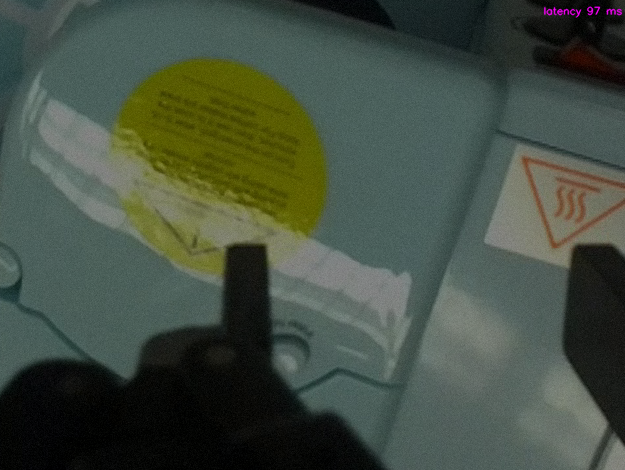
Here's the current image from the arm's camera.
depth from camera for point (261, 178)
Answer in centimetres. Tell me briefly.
It's about 27 cm away.
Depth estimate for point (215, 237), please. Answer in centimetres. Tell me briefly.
Estimated at 28 cm.
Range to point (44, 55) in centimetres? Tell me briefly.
The depth is 27 cm.
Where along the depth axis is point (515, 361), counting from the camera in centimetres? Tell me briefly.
About 29 cm.
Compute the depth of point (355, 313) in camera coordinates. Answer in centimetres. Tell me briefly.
Estimated at 28 cm.
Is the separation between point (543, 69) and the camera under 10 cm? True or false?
false
